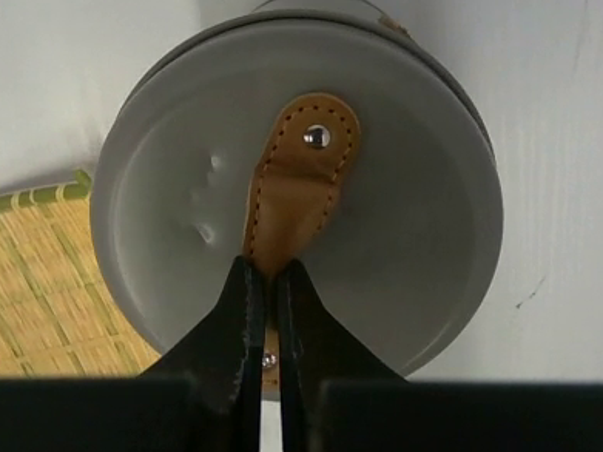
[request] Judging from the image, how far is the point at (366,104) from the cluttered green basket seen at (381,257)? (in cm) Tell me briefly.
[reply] I can't answer that: there isn't a cluttered green basket in the photo.
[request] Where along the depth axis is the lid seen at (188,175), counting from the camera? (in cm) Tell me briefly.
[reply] 14.2 cm.
